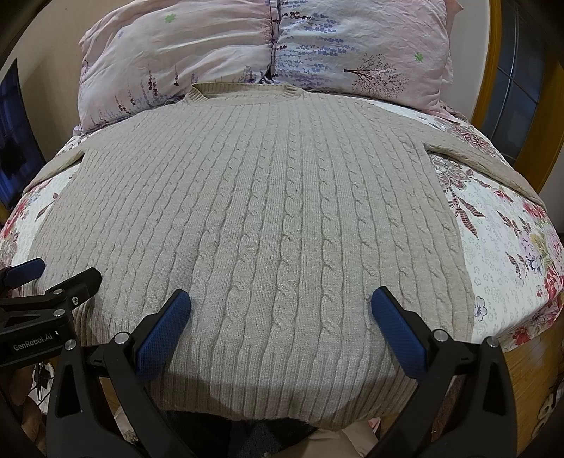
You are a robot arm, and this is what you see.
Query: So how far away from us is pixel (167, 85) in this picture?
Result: 32.5 centimetres
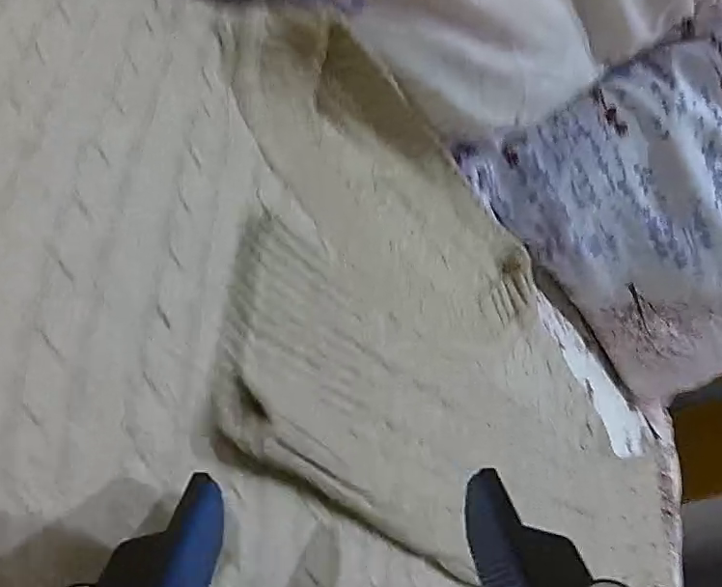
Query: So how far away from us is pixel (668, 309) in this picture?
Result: 41.6 centimetres
